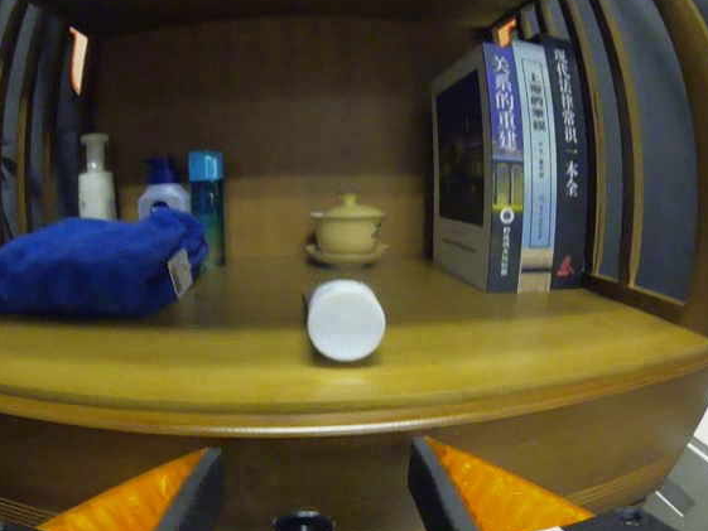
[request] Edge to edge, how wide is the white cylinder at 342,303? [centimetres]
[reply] 4
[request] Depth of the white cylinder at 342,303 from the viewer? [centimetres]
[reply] 20
